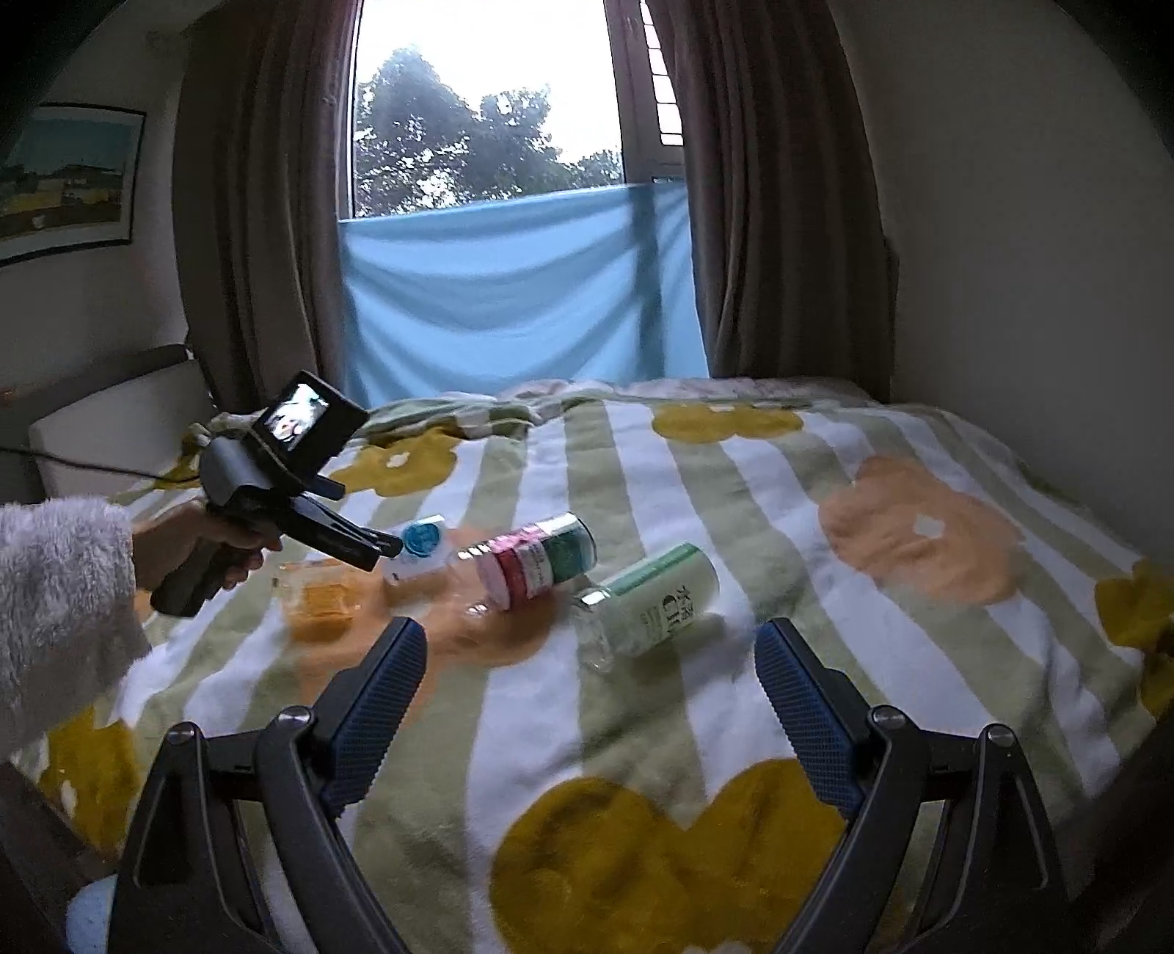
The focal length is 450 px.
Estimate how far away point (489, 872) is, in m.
0.180
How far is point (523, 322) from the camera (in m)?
1.207
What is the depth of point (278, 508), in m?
0.248
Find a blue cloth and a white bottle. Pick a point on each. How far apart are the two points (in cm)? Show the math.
Blue cloth: pixel (486, 296), depth ≈ 117.2 cm
White bottle: pixel (650, 601), depth ≈ 30.7 cm
Difference in the image plane ≈ 72.7 cm
Depth difference = 117.2 - 30.7 = 86.5 cm
Total distance = √(difference in the image plane² + depth difference²) = √(72.7² + 86.5²) = 113.0 cm
